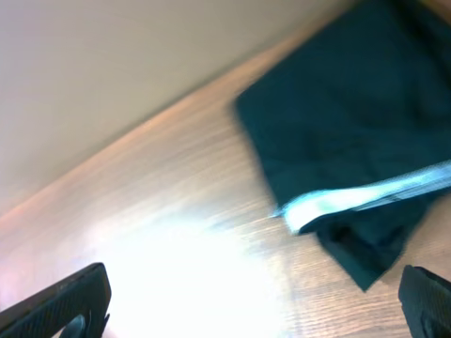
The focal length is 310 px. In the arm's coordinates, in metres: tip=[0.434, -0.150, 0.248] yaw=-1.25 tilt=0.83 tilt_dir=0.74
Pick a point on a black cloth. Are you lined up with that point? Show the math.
Black cloth: pixel (383, 101)
Where the gripper would land if lowered vertically: (356, 271)
Error right in the picture ≈ 0.043 m
Error up in the picture ≈ 0.154 m
Picture right, in the arm's axes = (cos(yaw), sin(yaw)) = (cos(-1.25), sin(-1.25)) = (0.315, -0.949)
Picture up, in the arm's axes = (-sin(yaw), cos(yaw)) = (0.949, 0.315)
Move = error right × picture right + error up × picture up = 0.043 × (0.315, -0.949) + 0.154 × (0.949, 0.315) = (0.160, 0.008) m
Goal = tip + move = (0.434, -0.150) + (0.160, 0.008) = (0.594, -0.142) m
Length of the move = √(0.160² + 0.008²) = 0.160 m
Lined up (within 0.02 m)? 0.160 ≥ 0.02, so no
